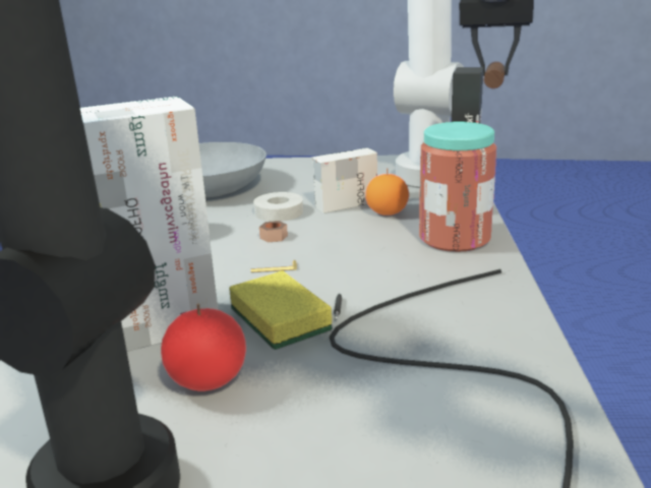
What's the range from the camera to the jar at [457, 186]? Round it. Say it as you would aloud.
thirty-one inches
Give me the depth of the nut at [273, 231]. Round it. Say it as you would aloud.
thirty-four inches
If I'm looking through this camera, how far away is the surface at [16, 10]? Round it. Say it as you would aloud.
thirteen inches
What's the distance to the cylinder at [494, 75] from the camera position? Round it. Say it as you would aloud.
fifty-one inches
At what distance from the camera does the surface at [222, 455] appear? Round it. Say it as you would aloud.
twenty inches
What depth would a depth sensor at the camera report for the surface at [156, 460]? Round it. Say it as you would aloud.
eighteen inches
